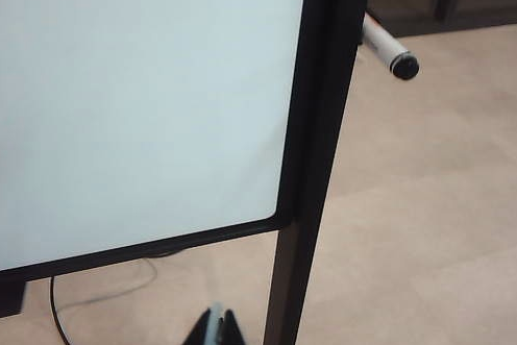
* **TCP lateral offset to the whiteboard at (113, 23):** left 79mm
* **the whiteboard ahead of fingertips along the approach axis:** 195mm
